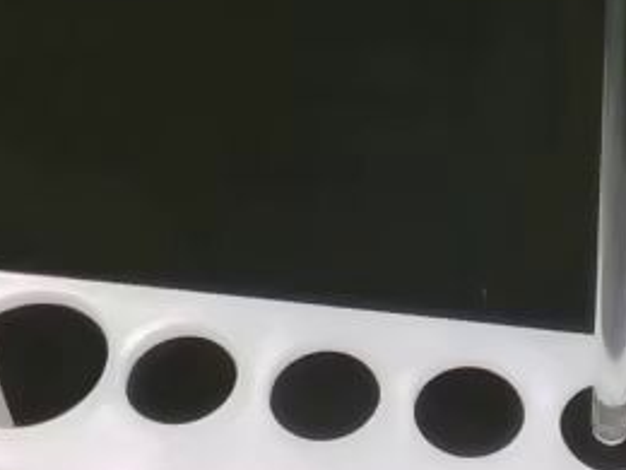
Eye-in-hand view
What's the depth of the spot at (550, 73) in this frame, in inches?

18.3 inches

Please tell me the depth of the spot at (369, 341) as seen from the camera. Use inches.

11.8 inches

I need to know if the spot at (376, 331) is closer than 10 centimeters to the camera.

no

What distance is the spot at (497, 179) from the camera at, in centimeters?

43.8 centimeters

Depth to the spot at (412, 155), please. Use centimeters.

44.4 centimeters

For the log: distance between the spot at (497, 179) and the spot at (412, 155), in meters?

0.027 meters

